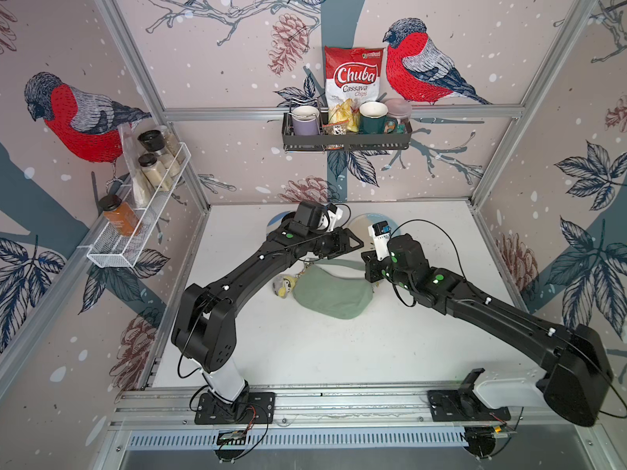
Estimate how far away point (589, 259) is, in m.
0.74
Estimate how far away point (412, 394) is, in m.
0.78
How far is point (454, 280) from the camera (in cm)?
56.9
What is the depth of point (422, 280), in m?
0.61
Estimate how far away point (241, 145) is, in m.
1.08
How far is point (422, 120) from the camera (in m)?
1.02
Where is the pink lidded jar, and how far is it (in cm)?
(400, 110), 86.0 cm
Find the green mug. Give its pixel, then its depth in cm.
(374, 117), 81.2 cm
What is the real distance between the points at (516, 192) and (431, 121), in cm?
39.3
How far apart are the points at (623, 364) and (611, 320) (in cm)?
9.9
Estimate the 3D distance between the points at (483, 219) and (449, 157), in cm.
31.6
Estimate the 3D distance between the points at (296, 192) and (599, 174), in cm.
97.2
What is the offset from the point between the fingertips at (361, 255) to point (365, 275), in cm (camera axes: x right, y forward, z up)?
-0.1, -7.9, -4.2
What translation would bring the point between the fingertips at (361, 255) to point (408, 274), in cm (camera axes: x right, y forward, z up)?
7.3, -20.9, -1.8
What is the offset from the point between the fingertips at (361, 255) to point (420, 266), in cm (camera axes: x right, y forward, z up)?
10.0, -20.2, -0.2
